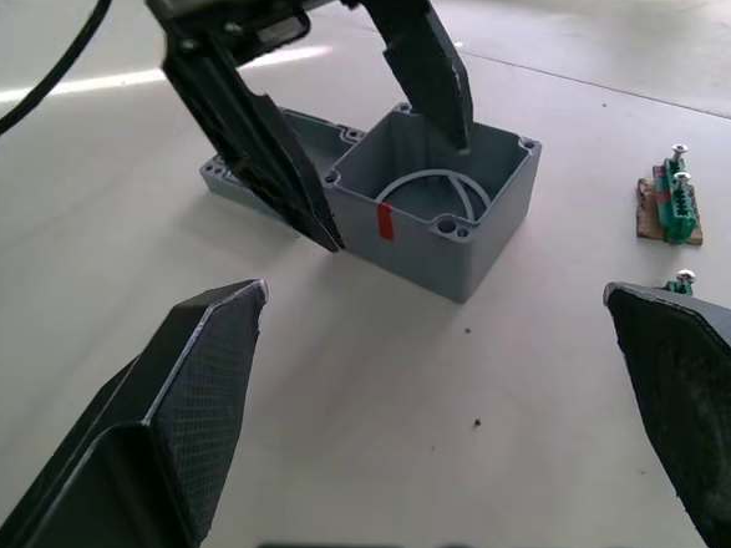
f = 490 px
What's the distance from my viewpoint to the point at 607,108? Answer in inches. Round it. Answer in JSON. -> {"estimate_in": 12}
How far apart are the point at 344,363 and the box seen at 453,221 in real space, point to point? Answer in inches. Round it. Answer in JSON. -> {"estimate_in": 3}
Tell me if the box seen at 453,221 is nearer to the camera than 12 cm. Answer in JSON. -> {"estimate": false}
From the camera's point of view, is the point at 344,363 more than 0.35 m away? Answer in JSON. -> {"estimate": false}
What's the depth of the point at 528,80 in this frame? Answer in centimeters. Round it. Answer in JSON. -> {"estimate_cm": 32}
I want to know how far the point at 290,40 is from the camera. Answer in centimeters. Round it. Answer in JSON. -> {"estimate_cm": 17}
